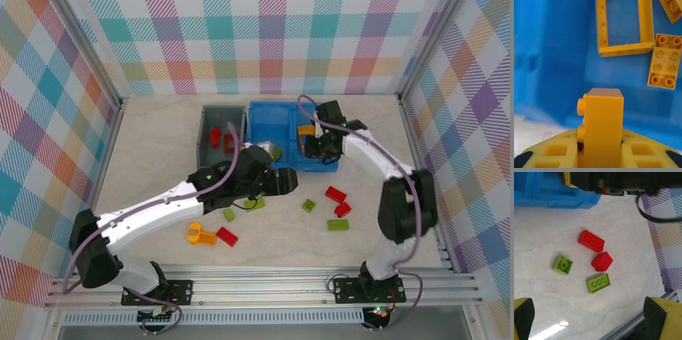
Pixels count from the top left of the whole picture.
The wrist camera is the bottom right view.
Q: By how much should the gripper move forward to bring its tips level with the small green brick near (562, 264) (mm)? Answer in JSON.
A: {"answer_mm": 203}
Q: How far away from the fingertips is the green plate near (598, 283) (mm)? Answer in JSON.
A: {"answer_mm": 278}
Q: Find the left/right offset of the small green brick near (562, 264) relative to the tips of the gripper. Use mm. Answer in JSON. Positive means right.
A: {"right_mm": -53}
